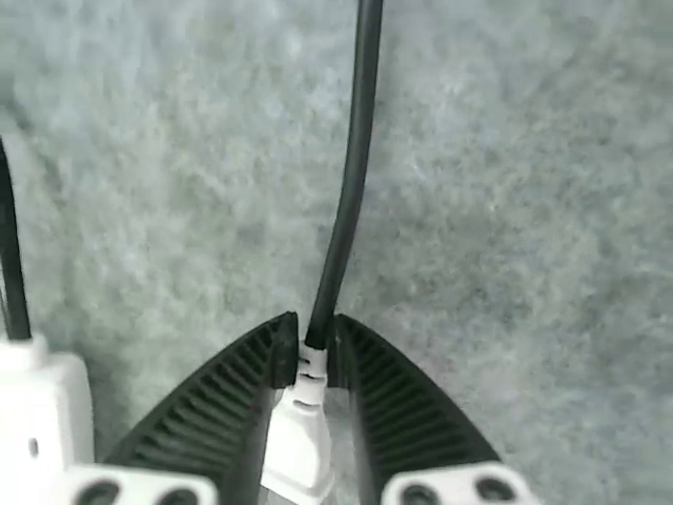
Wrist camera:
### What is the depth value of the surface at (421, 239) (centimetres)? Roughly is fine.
14

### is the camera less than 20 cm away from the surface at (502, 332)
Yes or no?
Yes.

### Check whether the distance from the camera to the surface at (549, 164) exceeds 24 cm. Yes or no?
No.

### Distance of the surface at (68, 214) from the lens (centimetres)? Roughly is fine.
15

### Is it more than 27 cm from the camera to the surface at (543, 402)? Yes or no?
No.

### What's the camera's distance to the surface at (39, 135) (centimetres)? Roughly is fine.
15

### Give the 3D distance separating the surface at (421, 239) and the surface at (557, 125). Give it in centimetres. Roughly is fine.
5

